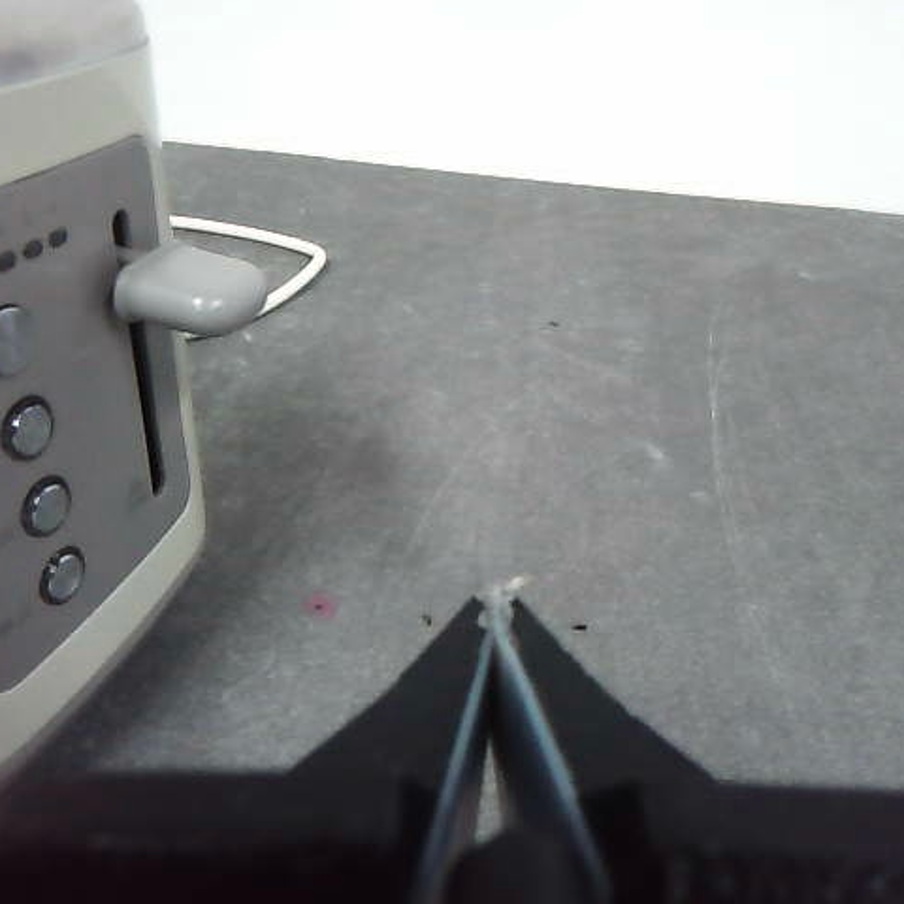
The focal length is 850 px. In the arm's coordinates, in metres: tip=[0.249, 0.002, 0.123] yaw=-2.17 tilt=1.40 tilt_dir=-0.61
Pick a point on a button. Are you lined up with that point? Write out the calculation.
Button: pixel (6, 341)
Going straight down, the gripper lands: below the image
Offset right in the image ≈ -0.102 m
Offset up in the image ≈ 0.055 m
Image right, in the arm's axes = (cos(yaw), sin(yaw)) = (cos(-2.17), sin(-2.17)) = (-0.564, -0.826)
Image up, in the arm's axes = (-sin(yaw), cos(yaw)) = (0.826, -0.564)
Move = offset right · image right + offset up · image up = -0.102 · (-0.564, -0.826) + 0.055 · (0.826, -0.564) = (0.103, 0.053) m
New position = tip + move = (0.249, 0.002) + (0.103, 0.053) = (0.352, 0.055) m
Length of the move = √(0.103² + 0.053²) = 0.116 m
Lined up (within 0.02 m)? 0.116 ≥ 0.02, so no
